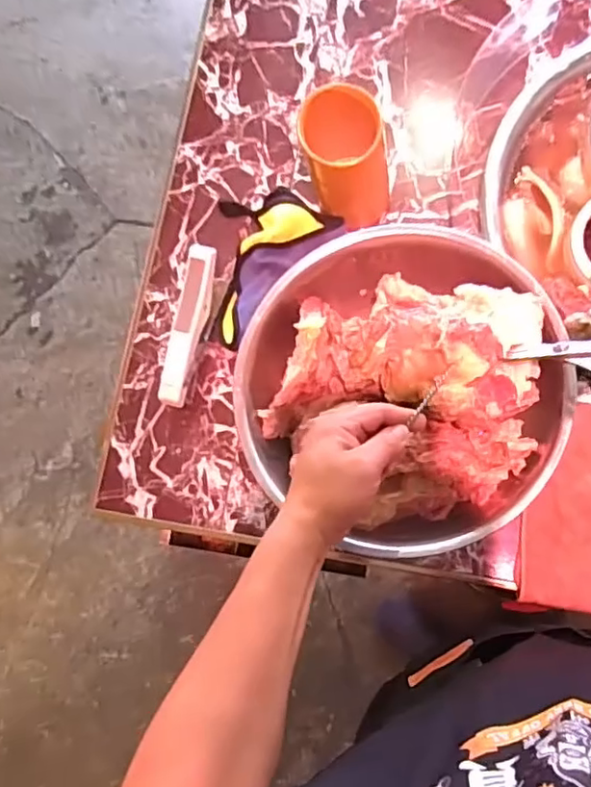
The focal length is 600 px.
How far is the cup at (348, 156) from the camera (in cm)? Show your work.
Endpoints: (326, 85), (367, 227)
Physical size ≈ 15.9 cm
Size in pixels = √((367 - 326)² + (227 - 85)²) = 148 px
Depth = focal length · physical size / size in pixels = 600 · 15.9 / 148 = 64.5 cm
